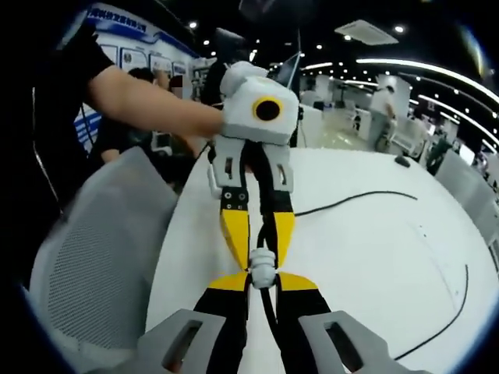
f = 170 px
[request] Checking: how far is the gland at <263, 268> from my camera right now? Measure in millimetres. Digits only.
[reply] 110
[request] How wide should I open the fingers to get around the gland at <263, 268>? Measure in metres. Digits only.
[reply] 0.019
